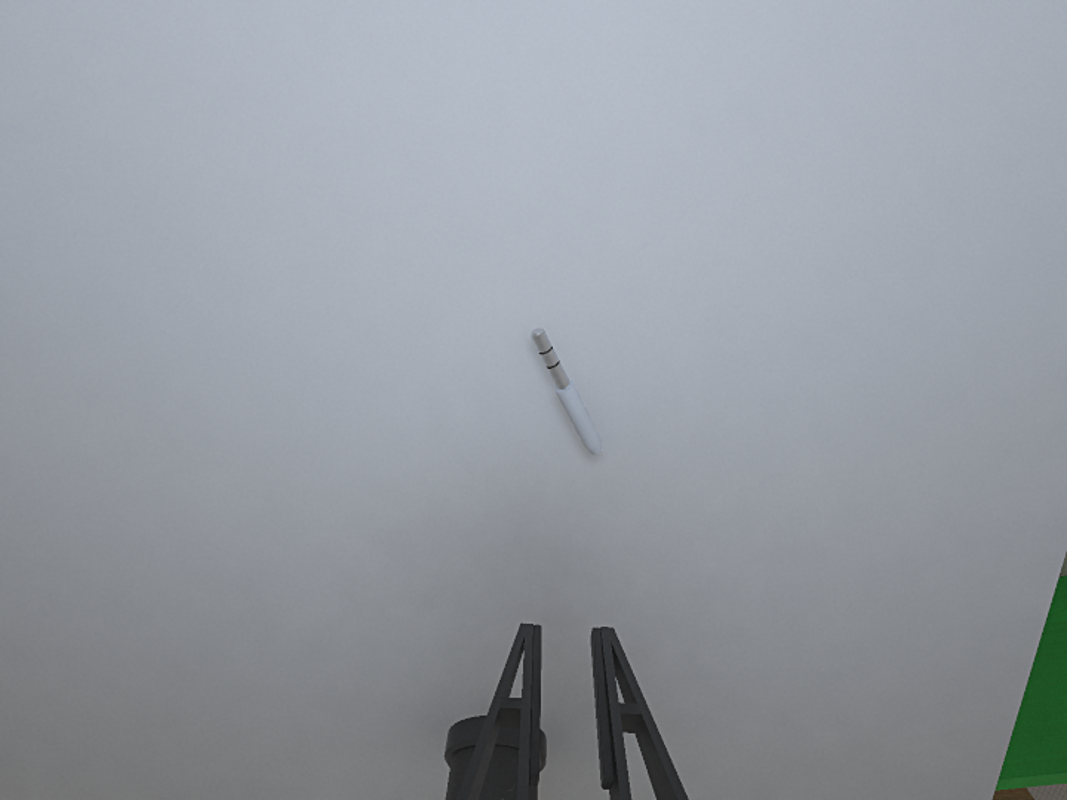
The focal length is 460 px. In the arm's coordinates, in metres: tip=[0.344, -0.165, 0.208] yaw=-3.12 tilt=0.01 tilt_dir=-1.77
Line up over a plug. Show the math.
Plug: pixel (568, 394)
Spot straight below the gripper: (558, 395)
Offset right in the image: about 0.004 m
Offset up in the image: about 0.007 m
Image right, in the arm's axes = (cos(yaw), sin(yaw)) = (cos(-3.12), sin(-3.12)) = (-1.000, -0.022)
Image up, in the arm's axes = (-sin(yaw), cos(yaw)) = (0.022, -1.000)
Move = offset right * image right + offset up * image up = 0.004 * (-1.000, -0.022) + 0.007 * (0.022, -1.000) = (-0.004, -0.007) m
New position = tip + move = (0.344, -0.165) + (-0.004, -0.007) = (0.340, -0.172) m
Length of the move = sqrt((-0.004)^2 + (-0.007)^2) = 0.008 m
Already lined up (within 0.02 m)? 0.008 < 0.02, so yes
